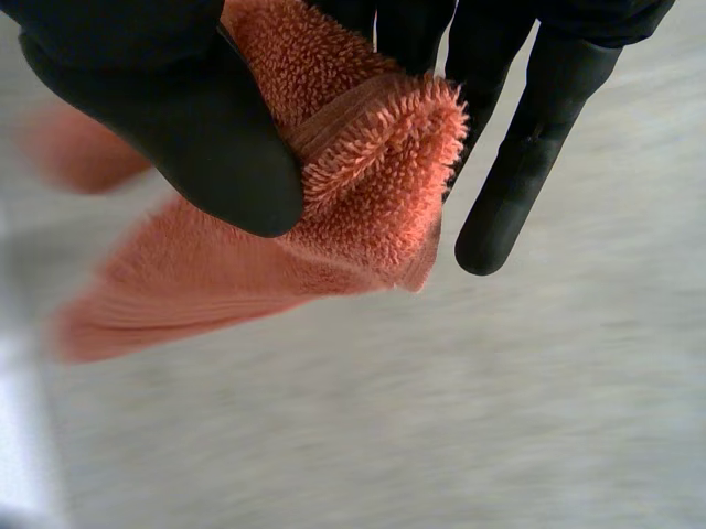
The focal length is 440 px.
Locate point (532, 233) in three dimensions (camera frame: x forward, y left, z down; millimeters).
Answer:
(633, -267, -41)

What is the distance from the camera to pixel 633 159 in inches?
25.40

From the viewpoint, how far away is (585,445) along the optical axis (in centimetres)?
65.0

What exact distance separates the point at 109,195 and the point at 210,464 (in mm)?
390

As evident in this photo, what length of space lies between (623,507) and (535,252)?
0.42 m

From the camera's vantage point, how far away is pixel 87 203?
1.876 feet

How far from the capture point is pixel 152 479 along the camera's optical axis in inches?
23.12

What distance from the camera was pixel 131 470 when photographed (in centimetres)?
58.4

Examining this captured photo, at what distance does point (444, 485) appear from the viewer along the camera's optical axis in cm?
63.0

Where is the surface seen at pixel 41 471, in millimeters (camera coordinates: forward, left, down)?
(553, 396, 271)

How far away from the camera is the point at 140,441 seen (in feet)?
1.92

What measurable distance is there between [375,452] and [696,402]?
502 mm

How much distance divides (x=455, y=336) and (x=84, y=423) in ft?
1.71

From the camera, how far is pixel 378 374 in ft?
2.02

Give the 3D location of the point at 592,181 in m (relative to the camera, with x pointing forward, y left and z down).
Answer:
(0.641, -0.362, -0.118)

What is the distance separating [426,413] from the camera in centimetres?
62.5

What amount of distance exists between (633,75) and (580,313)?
0.36 m

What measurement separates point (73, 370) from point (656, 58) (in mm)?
946
